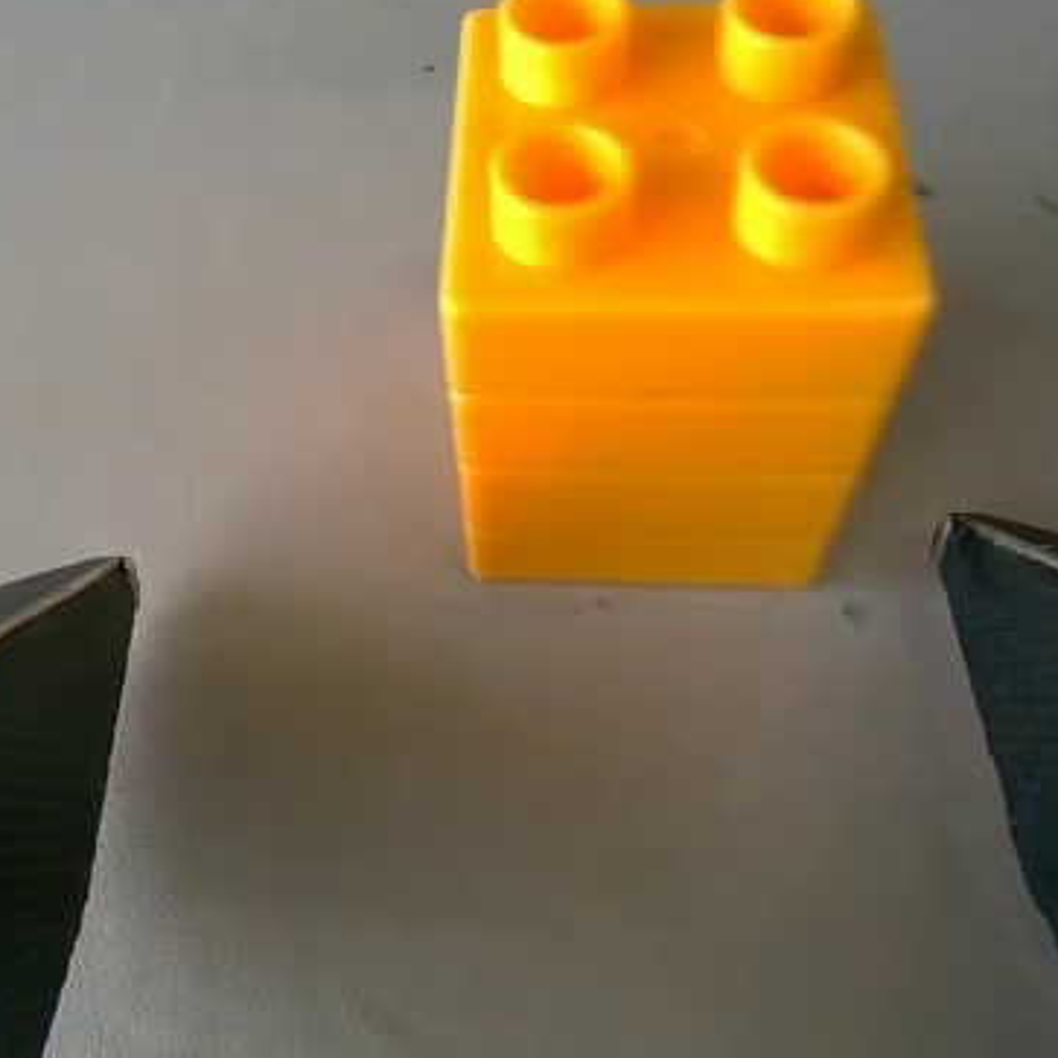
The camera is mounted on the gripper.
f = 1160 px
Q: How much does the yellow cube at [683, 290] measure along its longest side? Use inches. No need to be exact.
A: I'd put the yellow cube at [683, 290] at 2 inches.
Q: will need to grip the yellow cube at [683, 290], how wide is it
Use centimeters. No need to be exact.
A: Maybe 3 centimeters.
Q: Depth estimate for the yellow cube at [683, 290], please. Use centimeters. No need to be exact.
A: It's roughly 7 centimeters from the lens.
